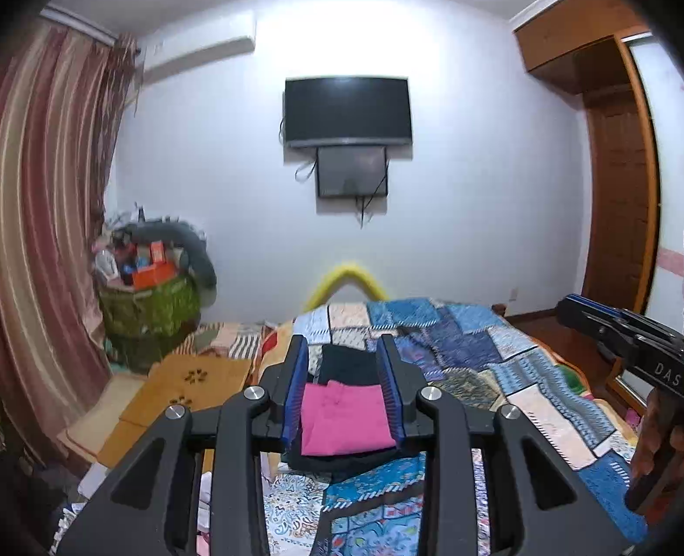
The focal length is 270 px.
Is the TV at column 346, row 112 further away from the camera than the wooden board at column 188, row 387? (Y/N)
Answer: Y
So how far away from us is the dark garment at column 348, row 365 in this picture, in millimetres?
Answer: 602mm
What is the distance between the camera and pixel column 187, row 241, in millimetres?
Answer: 1360mm
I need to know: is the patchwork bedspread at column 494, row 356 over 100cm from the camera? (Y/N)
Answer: N
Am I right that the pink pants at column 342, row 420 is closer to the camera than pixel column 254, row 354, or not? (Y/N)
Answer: Y
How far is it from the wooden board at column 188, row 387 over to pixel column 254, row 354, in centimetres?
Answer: 29.1cm
